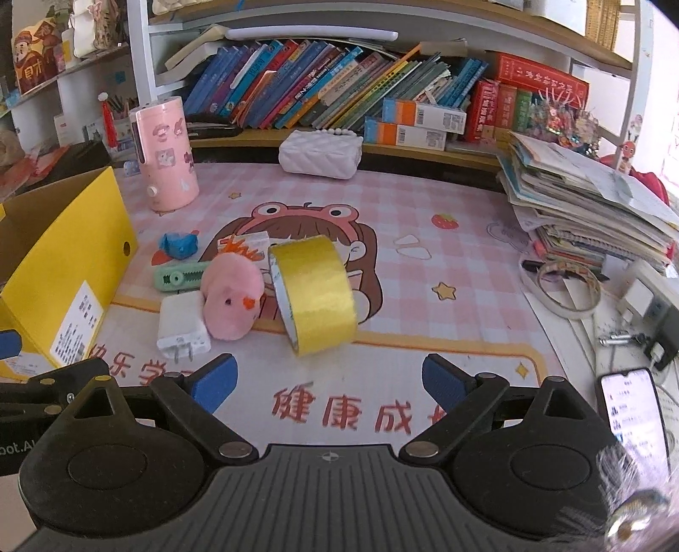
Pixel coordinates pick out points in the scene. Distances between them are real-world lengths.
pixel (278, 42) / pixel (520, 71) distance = 0.458m
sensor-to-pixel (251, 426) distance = 0.201m
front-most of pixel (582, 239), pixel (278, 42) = pixel (582, 239)
